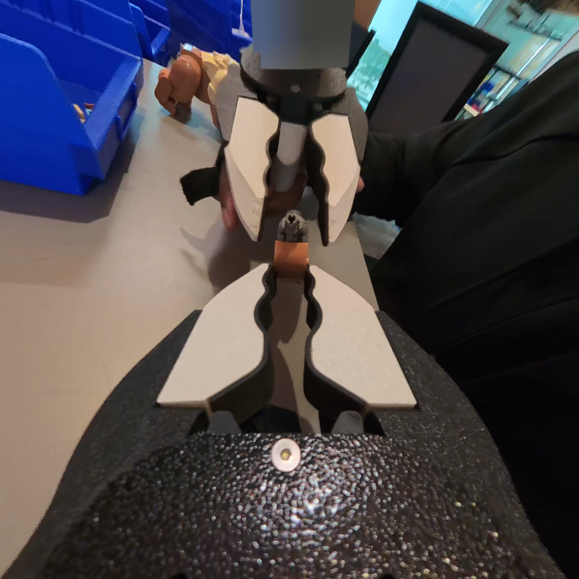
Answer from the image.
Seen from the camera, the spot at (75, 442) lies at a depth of 12.3 cm.
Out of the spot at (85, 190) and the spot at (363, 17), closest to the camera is the spot at (85, 190).
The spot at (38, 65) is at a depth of 12.9 cm.
